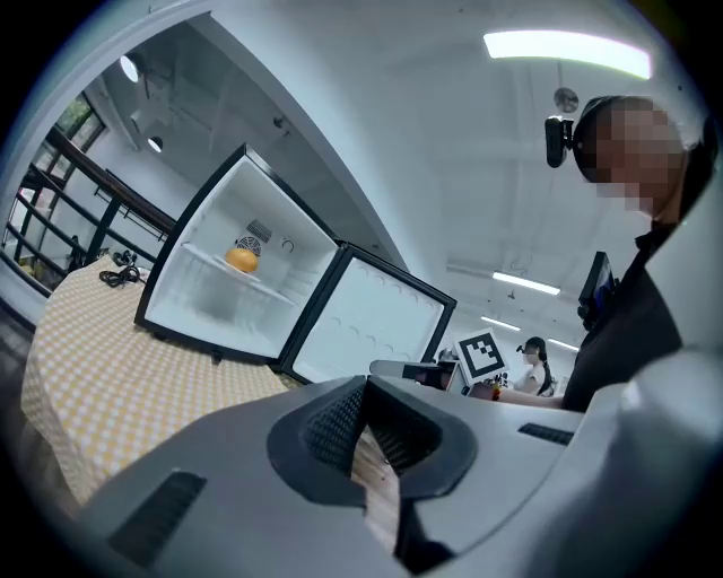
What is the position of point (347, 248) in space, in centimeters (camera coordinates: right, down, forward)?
(-4.9, -13.3, 53.2)

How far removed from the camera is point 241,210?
1.525ft

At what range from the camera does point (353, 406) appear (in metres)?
0.088

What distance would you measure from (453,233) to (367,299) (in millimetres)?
3487

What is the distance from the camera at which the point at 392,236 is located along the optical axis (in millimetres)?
2081

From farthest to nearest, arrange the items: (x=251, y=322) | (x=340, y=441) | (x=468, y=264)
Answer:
(x=468, y=264), (x=251, y=322), (x=340, y=441)

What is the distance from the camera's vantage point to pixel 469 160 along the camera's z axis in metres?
1.851

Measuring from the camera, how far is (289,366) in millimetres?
443

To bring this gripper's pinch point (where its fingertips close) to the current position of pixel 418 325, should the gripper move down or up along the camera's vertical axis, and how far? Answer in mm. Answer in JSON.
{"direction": "down", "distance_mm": 56}

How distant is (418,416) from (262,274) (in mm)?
668

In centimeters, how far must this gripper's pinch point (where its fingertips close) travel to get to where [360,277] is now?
42.9

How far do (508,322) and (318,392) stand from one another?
261.21 inches

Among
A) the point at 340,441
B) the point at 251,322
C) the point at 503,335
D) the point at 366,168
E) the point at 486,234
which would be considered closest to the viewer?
the point at 340,441

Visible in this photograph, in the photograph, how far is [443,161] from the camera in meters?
2.076

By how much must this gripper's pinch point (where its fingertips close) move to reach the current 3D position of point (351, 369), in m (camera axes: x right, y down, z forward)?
(-0.040, 0.180, 0.364)

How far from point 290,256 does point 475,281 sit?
4.599m

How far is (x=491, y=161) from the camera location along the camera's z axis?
167.8 centimetres

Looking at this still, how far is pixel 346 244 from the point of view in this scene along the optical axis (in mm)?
544

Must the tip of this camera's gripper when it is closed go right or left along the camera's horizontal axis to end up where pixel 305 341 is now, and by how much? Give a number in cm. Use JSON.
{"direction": "left", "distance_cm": 17.5}

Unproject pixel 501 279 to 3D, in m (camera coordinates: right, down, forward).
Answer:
(2.410, -0.198, 2.498)

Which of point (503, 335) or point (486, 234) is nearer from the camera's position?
point (486, 234)

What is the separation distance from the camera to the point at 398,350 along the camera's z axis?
49.4 cm

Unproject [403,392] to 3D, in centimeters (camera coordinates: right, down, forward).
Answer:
(2.2, 5.4, 8.1)

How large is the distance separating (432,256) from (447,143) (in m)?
1.988

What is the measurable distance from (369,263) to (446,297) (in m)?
0.278

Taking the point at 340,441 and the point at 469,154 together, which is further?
the point at 469,154

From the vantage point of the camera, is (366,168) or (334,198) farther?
(334,198)
